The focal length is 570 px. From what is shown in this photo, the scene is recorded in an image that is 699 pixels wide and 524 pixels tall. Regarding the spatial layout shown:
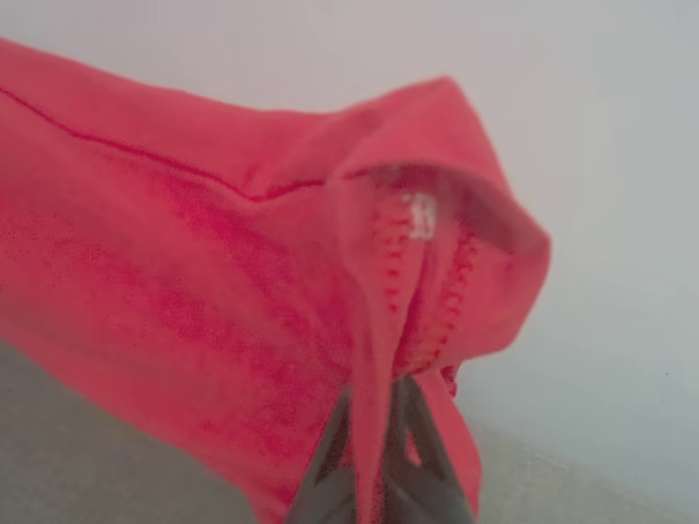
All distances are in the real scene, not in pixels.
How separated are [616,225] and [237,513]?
0.798ft

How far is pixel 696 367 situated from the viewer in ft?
1.161

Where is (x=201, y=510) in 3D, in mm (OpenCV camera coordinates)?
(-55, 94, 211)

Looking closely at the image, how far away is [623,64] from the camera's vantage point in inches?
10.19

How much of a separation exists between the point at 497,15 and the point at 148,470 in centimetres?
24.6

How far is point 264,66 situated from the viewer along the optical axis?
1.079ft

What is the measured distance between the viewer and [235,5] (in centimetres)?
31.1

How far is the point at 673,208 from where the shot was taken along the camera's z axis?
295 mm

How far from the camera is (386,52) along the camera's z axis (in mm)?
298

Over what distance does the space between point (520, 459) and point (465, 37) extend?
0.203 meters

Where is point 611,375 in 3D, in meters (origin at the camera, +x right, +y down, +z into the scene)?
(0.181, 0.079, 0.384)

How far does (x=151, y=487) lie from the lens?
214mm

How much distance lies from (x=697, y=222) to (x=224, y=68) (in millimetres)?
273

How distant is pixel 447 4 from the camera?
270 mm

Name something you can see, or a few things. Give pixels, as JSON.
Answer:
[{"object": "garment", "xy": [117, 226]}]
